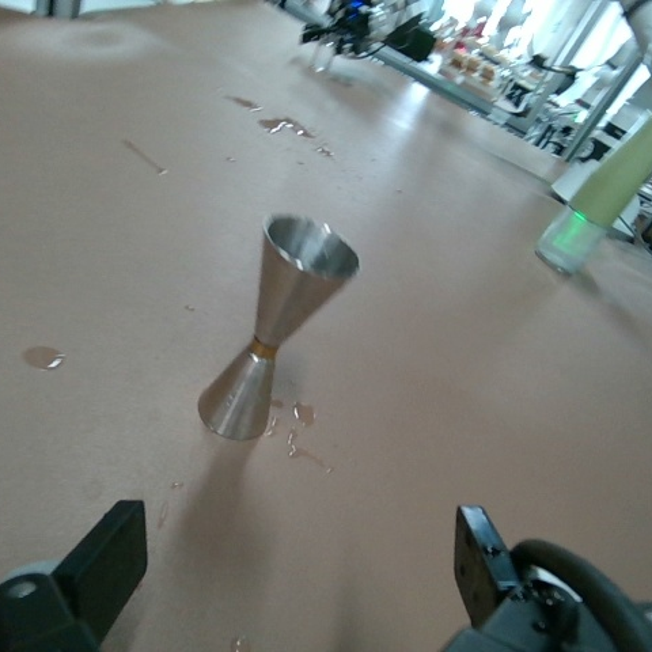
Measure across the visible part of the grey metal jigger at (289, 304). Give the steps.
Physical size ≈ 12.6 cm
Edges: (238, 439), (320, 224)
Apparent size = √((320 - 238)² + (439 - 224)²) = 230 px
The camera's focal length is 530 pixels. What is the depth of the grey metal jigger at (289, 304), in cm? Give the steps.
Depth = focal length × physical size / apparent size = 530 × 12.6 / 230 = 29.0 cm
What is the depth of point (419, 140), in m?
1.07
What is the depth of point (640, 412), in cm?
53.5
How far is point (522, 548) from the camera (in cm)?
11.8
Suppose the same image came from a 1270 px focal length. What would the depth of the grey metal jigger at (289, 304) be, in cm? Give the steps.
Depth = focal length × physical size / apparent size = 1270 × 12.6 / 230 = 69.6 cm
